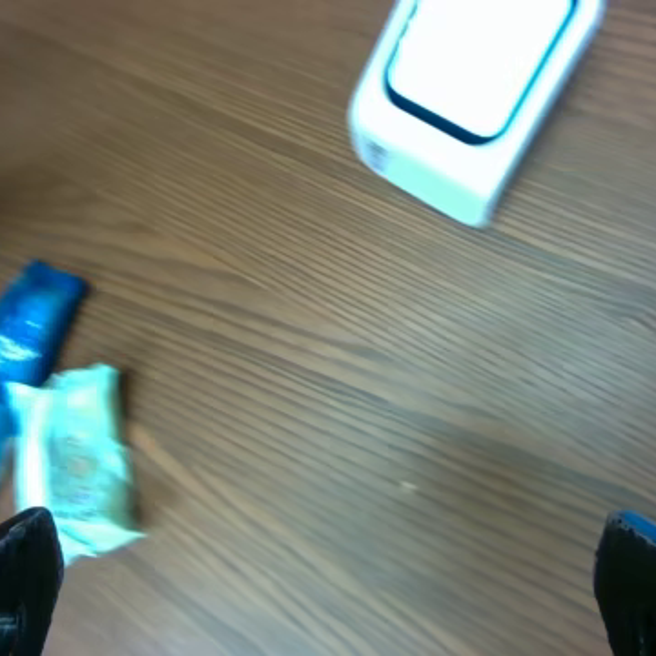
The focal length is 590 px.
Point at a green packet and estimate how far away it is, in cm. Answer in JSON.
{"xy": [71, 472], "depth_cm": 35.8}
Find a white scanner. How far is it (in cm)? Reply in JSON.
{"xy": [472, 57], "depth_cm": 28.1}
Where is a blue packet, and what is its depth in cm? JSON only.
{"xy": [11, 354], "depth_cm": 38.4}
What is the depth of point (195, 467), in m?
0.378
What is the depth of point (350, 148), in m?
0.374
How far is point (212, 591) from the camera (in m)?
0.366
